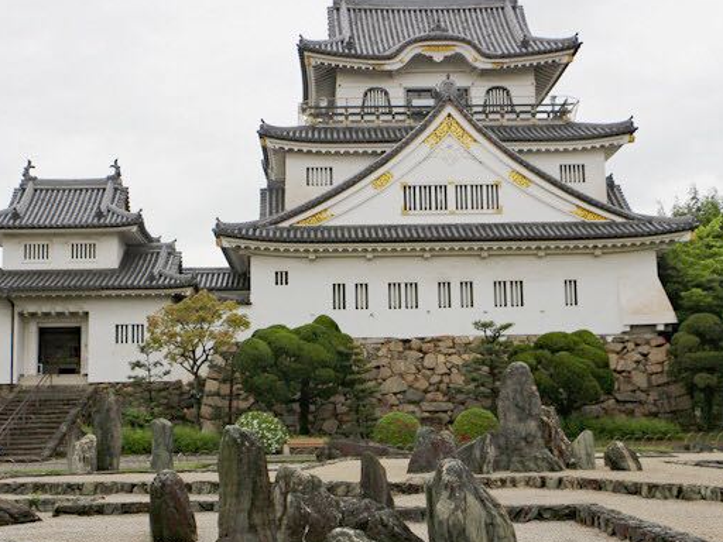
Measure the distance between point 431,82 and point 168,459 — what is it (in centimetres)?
2660

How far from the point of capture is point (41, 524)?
15.1 meters

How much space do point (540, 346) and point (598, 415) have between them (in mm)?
3512

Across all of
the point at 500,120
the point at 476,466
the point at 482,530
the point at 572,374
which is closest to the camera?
the point at 482,530

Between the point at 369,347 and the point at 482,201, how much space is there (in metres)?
7.20

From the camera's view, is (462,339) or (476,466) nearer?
(476,466)

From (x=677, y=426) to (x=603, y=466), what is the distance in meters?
14.2

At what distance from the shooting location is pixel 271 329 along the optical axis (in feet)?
112

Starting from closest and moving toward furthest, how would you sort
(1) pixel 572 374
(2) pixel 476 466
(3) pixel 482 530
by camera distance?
(3) pixel 482 530 < (2) pixel 476 466 < (1) pixel 572 374

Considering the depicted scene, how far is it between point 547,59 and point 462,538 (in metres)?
36.6

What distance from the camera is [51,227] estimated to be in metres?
39.2

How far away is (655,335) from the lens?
38.2m

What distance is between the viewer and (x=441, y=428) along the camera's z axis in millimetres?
36261

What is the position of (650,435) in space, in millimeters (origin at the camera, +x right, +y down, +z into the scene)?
(9374, 5343, 33900)

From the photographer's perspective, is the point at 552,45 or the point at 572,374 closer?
the point at 572,374

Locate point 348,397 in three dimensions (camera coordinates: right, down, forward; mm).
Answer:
(-461, 4326, 35460)

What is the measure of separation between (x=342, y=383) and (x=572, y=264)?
10303 mm

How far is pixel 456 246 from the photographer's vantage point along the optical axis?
3782 centimetres

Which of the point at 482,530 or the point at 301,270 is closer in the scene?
the point at 482,530

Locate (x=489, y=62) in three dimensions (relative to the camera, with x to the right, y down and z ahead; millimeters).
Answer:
(5553, -9057, 45240)

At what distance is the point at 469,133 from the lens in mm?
39599

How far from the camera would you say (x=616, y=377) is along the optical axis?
123 feet

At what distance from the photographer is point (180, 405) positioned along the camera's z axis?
124 feet
